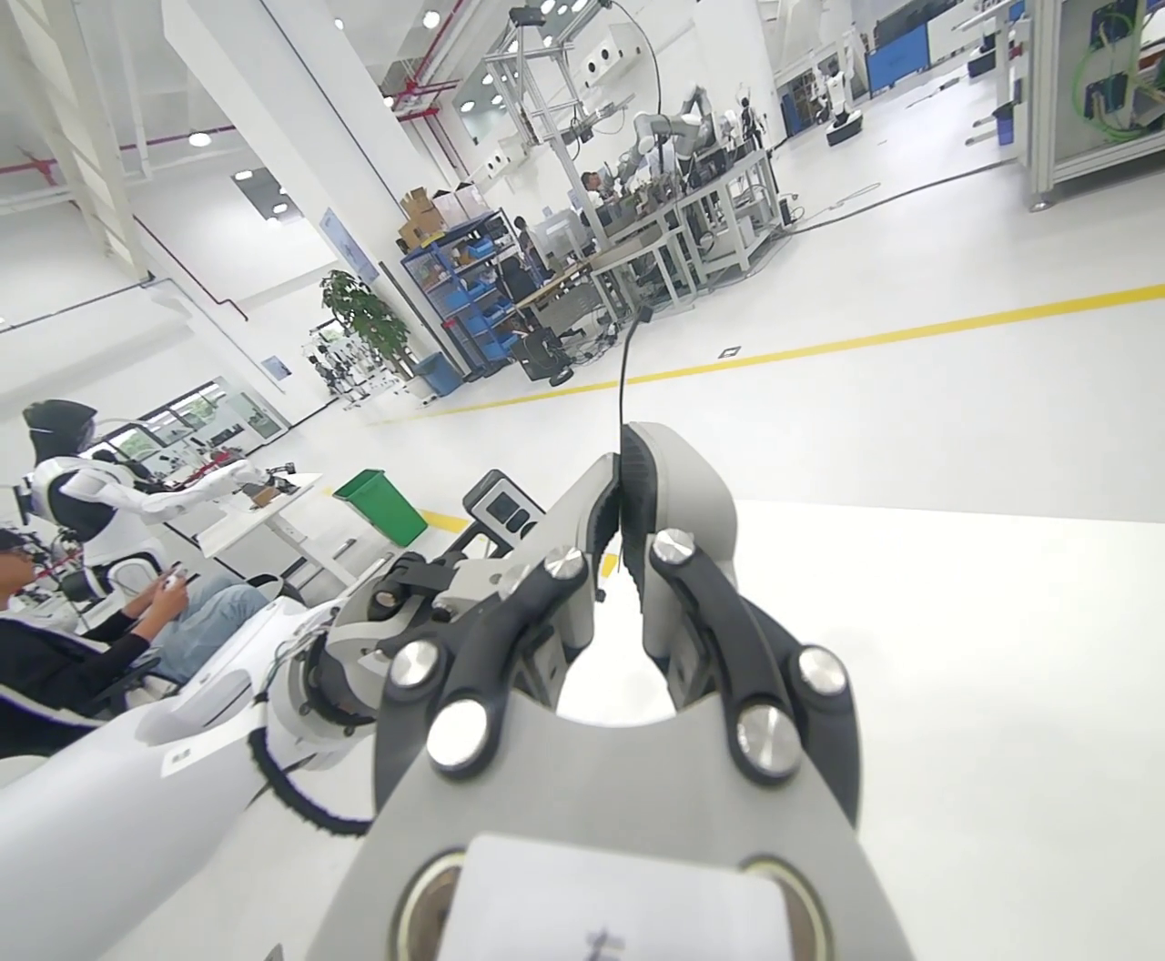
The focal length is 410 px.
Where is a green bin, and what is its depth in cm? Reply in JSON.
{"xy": [369, 491], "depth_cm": 228.5}
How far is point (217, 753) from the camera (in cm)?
17.3
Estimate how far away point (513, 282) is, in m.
4.13
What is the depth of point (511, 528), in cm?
28.1
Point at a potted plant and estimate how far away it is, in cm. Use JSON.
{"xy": [349, 298], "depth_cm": 470.3}
